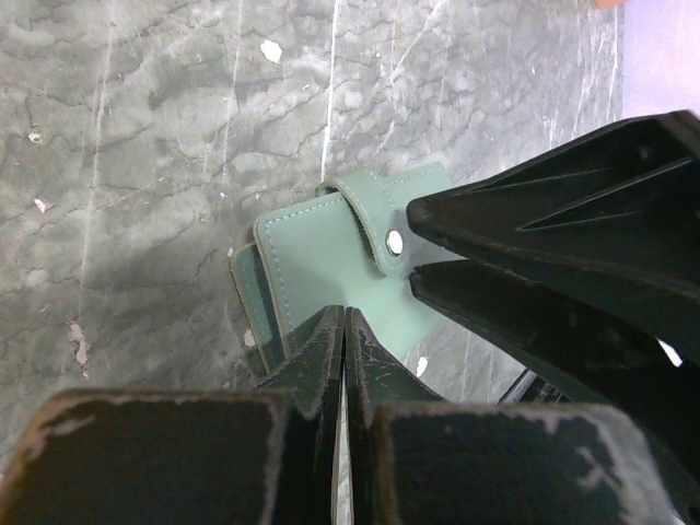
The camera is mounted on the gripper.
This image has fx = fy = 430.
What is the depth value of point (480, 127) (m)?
roughly 0.245 metres
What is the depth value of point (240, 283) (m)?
roughly 0.139 metres
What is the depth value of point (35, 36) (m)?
roughly 0.096 metres
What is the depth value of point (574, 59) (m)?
roughly 0.350 metres
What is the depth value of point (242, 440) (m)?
roughly 0.032 metres
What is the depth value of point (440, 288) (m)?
roughly 0.159 metres
